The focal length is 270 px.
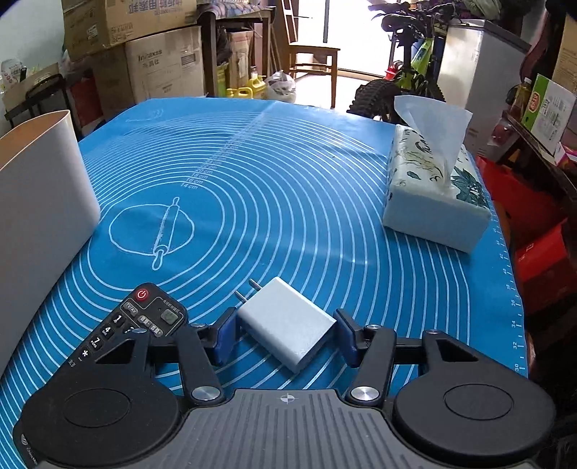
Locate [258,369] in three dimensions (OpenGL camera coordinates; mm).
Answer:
(-18, -67, -148)

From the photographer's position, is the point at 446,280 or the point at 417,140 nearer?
the point at 446,280

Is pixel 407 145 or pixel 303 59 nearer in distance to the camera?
pixel 407 145

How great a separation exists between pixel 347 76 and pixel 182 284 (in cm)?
298.0

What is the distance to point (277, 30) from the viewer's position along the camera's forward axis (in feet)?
4.444

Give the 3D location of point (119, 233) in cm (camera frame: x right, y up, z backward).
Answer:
(-15.8, 1.9, -21.7)

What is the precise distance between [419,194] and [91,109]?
1.193m

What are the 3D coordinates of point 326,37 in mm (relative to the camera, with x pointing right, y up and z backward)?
(405, 2288, -2151)

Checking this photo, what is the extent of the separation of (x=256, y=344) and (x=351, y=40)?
313.7cm

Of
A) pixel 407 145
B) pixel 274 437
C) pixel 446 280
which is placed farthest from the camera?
pixel 407 145

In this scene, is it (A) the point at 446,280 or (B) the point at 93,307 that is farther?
(A) the point at 446,280

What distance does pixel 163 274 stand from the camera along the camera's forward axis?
0.622ft

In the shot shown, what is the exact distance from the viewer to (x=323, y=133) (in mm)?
347

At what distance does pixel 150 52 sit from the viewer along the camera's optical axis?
0.645m

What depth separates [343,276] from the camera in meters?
0.193

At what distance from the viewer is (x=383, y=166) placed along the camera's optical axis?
29.6cm

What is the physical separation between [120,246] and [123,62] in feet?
2.752

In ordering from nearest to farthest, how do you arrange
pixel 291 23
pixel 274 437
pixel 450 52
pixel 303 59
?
pixel 274 437, pixel 450 52, pixel 291 23, pixel 303 59

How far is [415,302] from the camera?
17.8cm

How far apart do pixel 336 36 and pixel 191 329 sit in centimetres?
315.7

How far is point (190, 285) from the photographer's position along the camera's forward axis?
0.605 ft

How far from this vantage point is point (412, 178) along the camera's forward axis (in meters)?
0.190

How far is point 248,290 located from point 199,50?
117.1 centimetres
